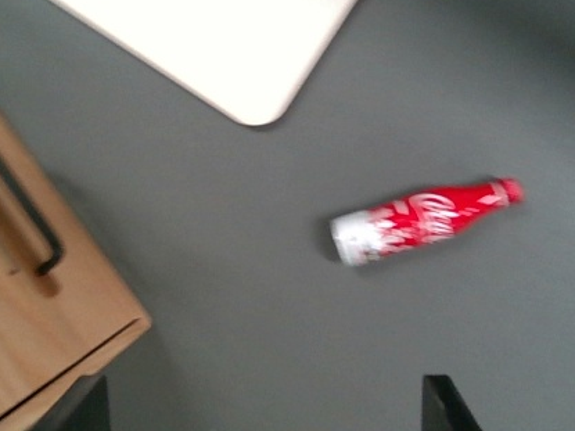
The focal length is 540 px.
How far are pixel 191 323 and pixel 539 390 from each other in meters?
0.40

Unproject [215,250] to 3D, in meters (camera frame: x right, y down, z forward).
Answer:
(-0.081, 0.039, 0.602)

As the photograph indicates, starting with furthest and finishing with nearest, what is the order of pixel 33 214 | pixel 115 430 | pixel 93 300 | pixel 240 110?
pixel 115 430 > pixel 240 110 > pixel 93 300 > pixel 33 214

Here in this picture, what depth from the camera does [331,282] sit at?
595mm

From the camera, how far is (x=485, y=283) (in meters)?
0.58

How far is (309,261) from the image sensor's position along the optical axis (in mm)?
595

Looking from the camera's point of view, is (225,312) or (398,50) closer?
(398,50)

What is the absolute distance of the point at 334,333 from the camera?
602 mm

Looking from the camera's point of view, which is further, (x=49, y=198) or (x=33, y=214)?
(x=49, y=198)

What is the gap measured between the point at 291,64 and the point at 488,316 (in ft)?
1.14

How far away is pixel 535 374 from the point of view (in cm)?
58.9

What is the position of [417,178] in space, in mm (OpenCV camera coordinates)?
(140, -40, 574)

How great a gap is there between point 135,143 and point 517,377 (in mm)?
498

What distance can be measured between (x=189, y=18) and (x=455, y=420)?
54.3 cm

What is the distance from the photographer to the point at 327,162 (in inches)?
22.81

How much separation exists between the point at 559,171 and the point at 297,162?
0.915 ft

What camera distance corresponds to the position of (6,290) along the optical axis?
1.416 feet

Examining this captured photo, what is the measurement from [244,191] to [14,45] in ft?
1.01

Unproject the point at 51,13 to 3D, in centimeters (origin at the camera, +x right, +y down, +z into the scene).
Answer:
(-26.1, -22.4, 58.5)

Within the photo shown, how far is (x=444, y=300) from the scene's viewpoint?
58.7cm

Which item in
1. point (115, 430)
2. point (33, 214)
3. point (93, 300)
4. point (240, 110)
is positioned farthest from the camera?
point (115, 430)

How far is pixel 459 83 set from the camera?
0.56 m

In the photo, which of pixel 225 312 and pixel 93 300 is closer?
pixel 93 300
